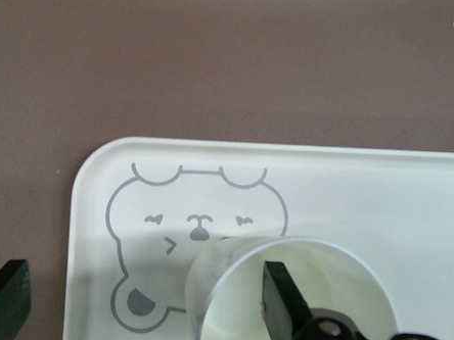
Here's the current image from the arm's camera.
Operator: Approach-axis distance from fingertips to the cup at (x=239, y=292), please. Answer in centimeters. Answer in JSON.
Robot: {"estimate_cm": 5.2}
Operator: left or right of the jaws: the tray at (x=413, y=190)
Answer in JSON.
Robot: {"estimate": "right"}
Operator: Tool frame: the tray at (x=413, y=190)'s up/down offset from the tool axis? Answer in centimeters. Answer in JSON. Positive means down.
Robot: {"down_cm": -2.0}
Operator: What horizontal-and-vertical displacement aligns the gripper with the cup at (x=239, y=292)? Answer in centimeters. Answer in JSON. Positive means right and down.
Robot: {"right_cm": 4.8, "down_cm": 3.1}
